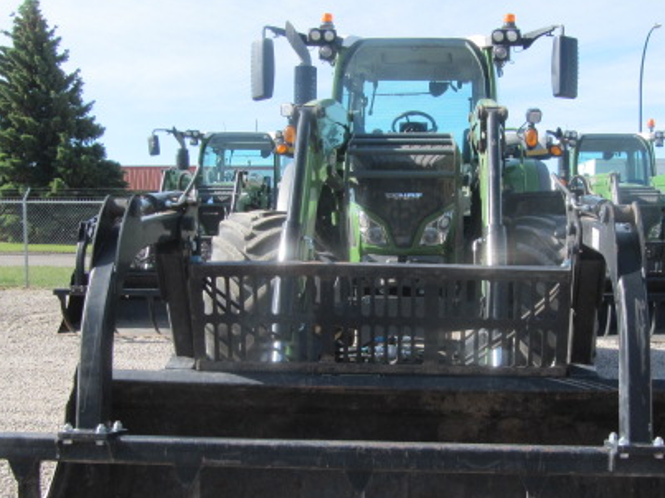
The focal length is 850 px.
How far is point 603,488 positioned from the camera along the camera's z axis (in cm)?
344

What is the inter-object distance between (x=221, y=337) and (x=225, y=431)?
0.55 m

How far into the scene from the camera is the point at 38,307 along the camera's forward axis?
1315 centimetres

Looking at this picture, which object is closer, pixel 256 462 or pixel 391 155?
pixel 256 462

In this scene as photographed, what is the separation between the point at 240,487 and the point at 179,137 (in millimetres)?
11393

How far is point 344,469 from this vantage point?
9.04 feet

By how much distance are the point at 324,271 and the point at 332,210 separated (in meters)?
2.01

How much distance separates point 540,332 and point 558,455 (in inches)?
37.8

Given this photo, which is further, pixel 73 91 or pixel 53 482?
pixel 73 91

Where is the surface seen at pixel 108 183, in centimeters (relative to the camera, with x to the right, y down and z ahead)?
(-889, -256, 3476)

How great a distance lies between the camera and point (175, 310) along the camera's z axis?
406 cm

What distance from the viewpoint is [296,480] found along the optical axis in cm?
360

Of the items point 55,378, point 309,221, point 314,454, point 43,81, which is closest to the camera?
point 314,454

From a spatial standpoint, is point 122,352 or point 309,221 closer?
point 309,221

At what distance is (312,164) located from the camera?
16.1 ft

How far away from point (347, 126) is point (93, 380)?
301cm

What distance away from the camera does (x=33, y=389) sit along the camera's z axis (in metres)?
6.81

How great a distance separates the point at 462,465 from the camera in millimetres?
2693

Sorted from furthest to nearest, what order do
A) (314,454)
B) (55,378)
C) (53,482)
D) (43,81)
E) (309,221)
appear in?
1. (43,81)
2. (55,378)
3. (309,221)
4. (53,482)
5. (314,454)

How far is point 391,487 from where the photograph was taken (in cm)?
354

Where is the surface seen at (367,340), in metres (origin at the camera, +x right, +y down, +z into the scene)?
(0.17, 0.46, 4.23)

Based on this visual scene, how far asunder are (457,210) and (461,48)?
1.55 meters

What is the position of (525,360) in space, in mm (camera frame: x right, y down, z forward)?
(865, 498, 3724)
